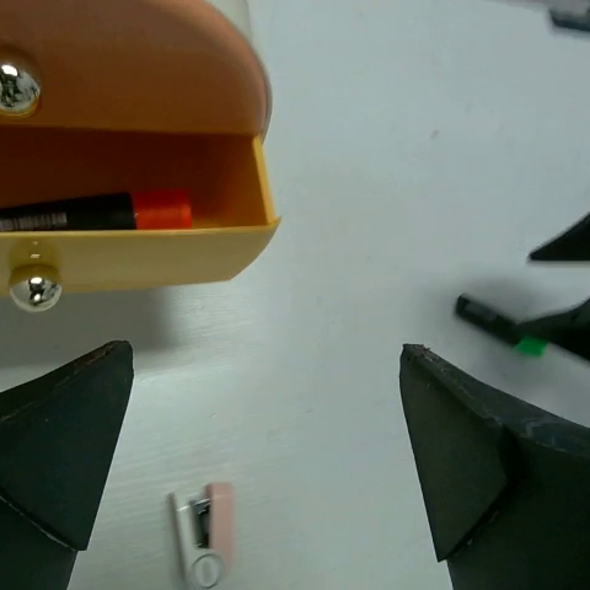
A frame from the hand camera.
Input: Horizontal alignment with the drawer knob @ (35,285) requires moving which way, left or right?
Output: left
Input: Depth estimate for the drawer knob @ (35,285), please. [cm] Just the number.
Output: 21.3
